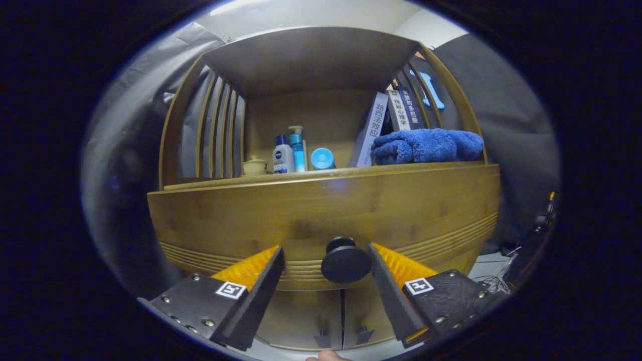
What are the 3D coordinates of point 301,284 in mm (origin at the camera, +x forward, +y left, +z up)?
(145, 26, -118)

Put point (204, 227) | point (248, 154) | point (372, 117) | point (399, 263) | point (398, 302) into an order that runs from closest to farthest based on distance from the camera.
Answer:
1. point (398, 302)
2. point (399, 263)
3. point (204, 227)
4. point (372, 117)
5. point (248, 154)

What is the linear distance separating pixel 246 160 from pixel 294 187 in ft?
1.496

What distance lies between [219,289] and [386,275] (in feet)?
0.343

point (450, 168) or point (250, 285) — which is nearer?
point (250, 285)

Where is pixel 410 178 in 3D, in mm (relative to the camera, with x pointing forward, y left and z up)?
(149, -84, 10)

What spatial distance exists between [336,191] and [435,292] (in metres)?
0.120

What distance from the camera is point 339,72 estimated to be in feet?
1.327

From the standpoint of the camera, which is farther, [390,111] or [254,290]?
[390,111]

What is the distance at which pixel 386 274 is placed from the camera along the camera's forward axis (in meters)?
0.090

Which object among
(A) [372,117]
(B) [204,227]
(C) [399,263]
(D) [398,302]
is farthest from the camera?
(A) [372,117]

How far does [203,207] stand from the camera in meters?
0.140

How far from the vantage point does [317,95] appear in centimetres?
51.1

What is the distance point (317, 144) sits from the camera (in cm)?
51.7

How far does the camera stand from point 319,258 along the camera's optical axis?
0.149 meters

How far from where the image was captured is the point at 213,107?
1.030 feet

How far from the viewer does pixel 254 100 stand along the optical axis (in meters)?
0.505

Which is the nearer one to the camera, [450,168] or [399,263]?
[399,263]

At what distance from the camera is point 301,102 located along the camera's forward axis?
1.677 ft

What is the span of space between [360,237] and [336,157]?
1.320ft

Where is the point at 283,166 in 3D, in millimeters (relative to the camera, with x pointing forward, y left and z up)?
(422, 111, 62)

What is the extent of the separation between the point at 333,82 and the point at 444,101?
2.064 feet

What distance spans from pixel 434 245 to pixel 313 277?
145 millimetres
